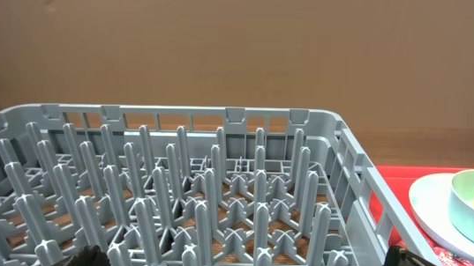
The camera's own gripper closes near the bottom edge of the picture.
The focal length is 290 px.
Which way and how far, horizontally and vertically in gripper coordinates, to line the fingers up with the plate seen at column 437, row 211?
You'd move 0.235 m right and 0.139 m down.

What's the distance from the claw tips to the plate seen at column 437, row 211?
Around 0.347 m to the plate seen at column 437, row 211.

